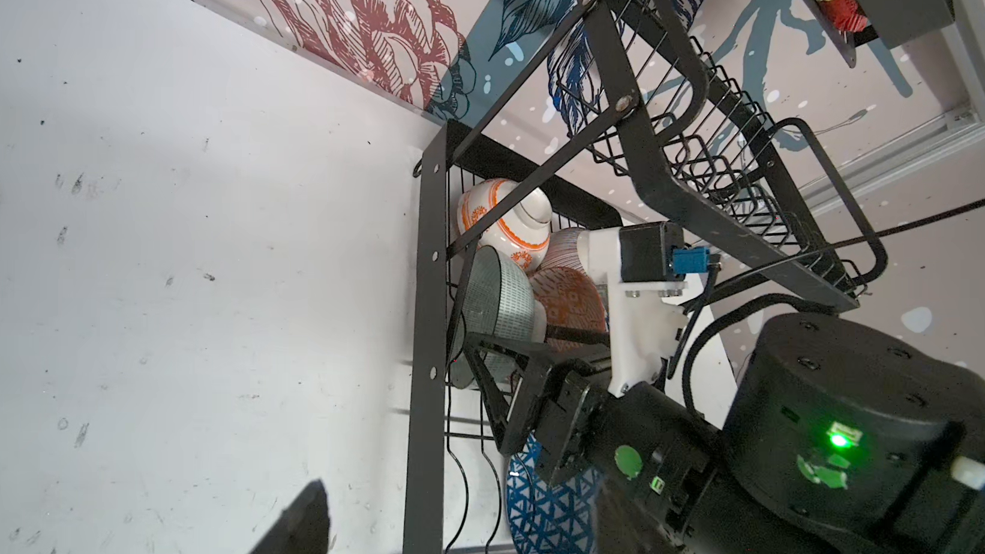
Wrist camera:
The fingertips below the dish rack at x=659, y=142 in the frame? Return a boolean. True
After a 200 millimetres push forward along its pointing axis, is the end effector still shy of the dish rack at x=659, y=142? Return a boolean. False
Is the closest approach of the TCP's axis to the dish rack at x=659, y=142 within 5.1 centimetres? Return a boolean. False
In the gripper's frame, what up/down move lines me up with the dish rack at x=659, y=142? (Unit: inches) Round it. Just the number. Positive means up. 2
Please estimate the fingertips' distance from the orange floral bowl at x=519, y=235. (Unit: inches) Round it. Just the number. 13
